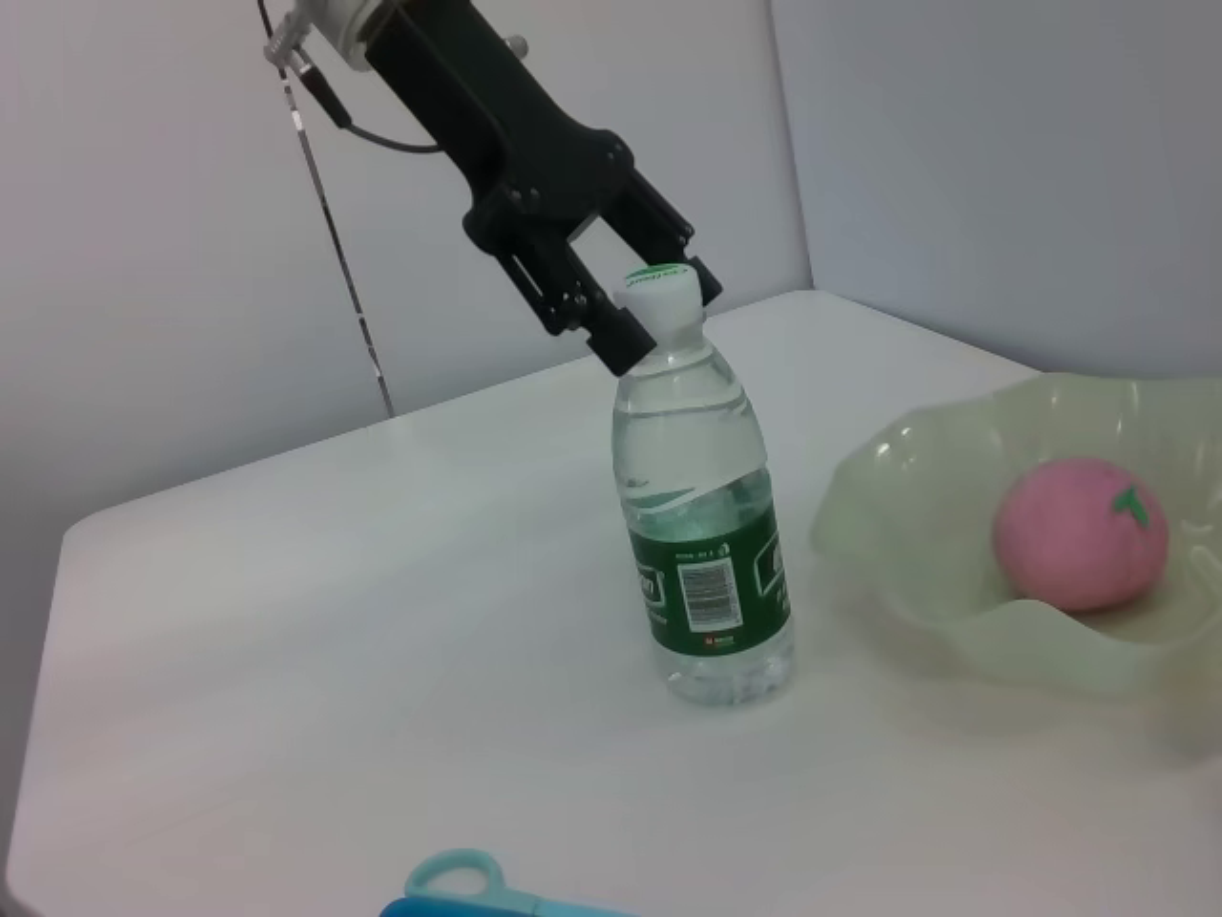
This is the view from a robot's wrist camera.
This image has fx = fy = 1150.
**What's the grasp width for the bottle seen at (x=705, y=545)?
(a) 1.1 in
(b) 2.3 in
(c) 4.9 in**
(b)

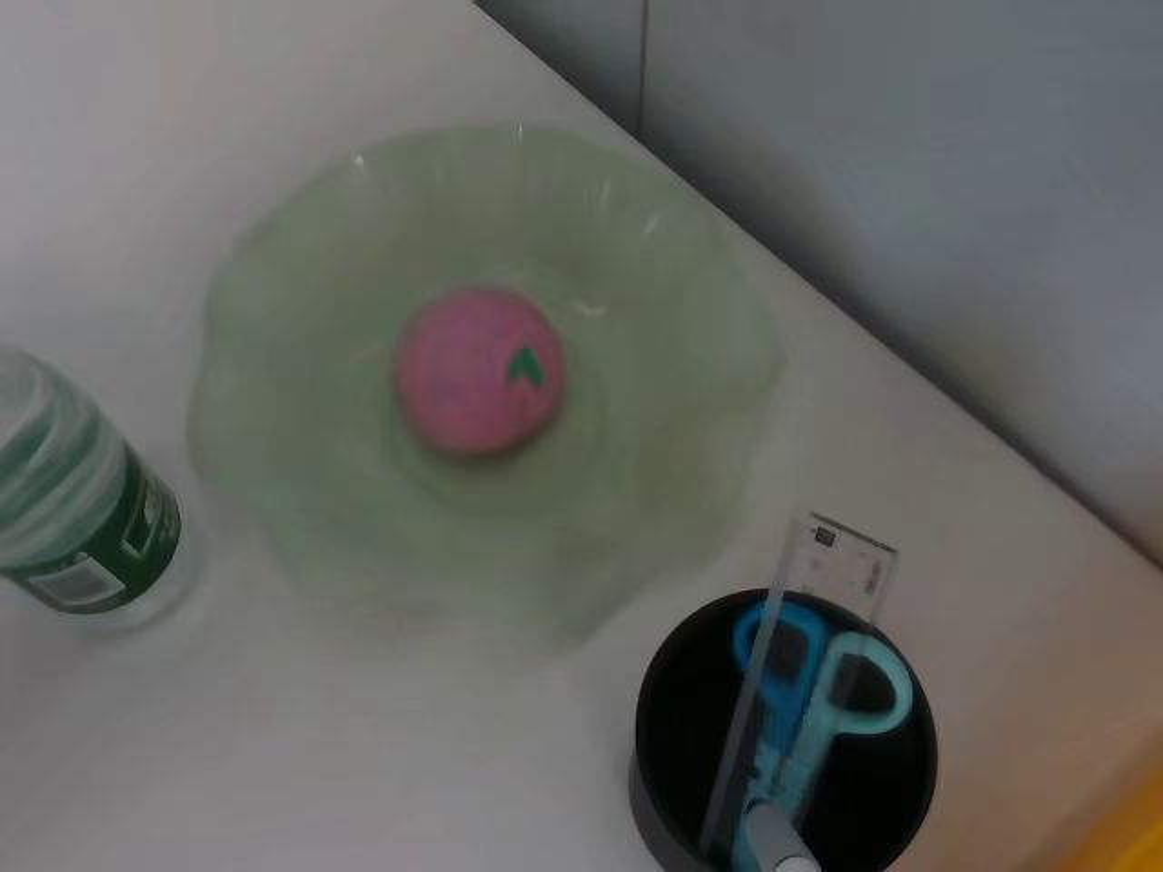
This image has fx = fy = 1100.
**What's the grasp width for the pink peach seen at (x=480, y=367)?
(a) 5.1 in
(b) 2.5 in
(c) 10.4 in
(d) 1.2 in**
(b)

